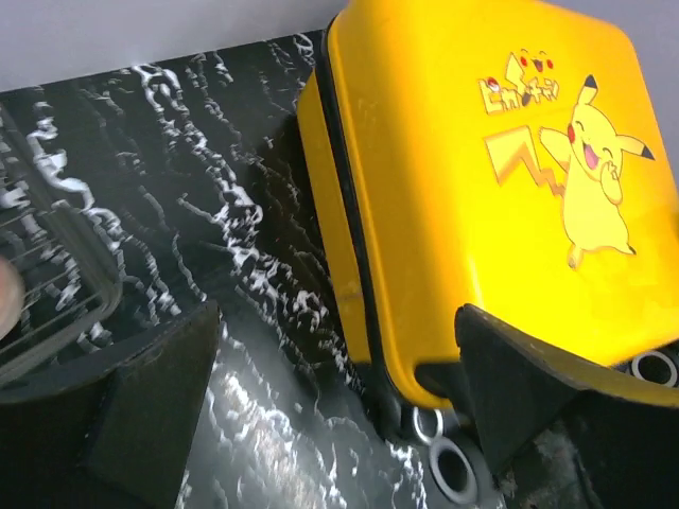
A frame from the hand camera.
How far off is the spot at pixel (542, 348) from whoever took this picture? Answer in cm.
Roughly 9.9 centimeters
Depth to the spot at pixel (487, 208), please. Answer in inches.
Roughly 12.3 inches
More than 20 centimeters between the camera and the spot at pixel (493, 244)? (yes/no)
Yes
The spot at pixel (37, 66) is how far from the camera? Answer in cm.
Roughly 38.7 centimeters
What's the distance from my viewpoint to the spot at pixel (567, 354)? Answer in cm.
Roughly 9.6 centimeters
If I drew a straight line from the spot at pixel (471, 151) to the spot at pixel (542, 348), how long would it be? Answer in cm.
Roughly 25.1 centimeters
